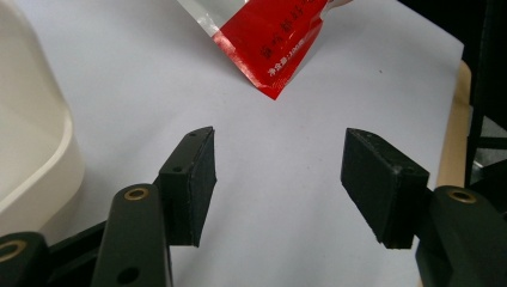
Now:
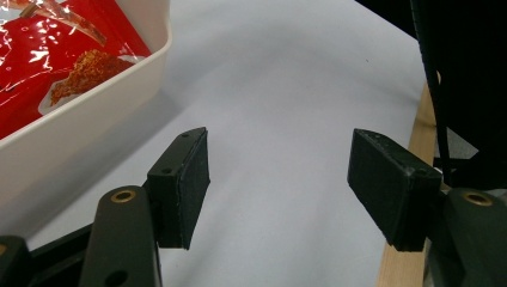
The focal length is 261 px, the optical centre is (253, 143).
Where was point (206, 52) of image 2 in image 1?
[161, 94]
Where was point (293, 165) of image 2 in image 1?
[279, 260]
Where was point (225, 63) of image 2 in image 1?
[188, 109]
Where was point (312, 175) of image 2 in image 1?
[305, 271]
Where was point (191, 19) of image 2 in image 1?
[143, 44]
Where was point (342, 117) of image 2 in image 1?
hidden
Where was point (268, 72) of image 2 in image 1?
[248, 113]
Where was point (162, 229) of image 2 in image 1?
on the gripper
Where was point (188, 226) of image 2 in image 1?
on the gripper
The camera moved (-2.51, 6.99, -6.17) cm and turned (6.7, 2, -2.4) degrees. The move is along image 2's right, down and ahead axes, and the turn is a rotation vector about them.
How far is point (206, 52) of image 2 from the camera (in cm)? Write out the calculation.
Match in image 1: (161, 94)
Lens distortion: small
With the camera's turn undone = (161, 94) rotated by (-6.7, -2, 2.4) degrees = (154, 121)
Parallax in y = 121 - 52 = 69 px
Pixels from centre = 121 - 143 = -22 px
Depth = (focal length × move down - pixels from centre × move ahead) / parallax = (261 × 6.99 - (-22) × (-6.17)) / 69 = (1824.39 - 135.74) / 69 = 1688.65 / 69 = 24.5 cm
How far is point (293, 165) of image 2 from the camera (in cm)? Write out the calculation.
Match in image 1: (279, 260)
Lens distortion: small
With the camera's turn undone = (279, 260) rotated by (-6.7, -2, 2.4) degrees = (265, 299)
Parallax in y = 299 - 165 = 134 px
Pixels from centre = 299 - 143 = 156 px
Depth = (focal length × move down - pixels from centre × move ahead) / parallax = (261 × 6.99 - 156 × (-6.17)) / 134 = (1824.39 - (-962.52)) / 134 = 2786.91 / 134 = 20.8 cm
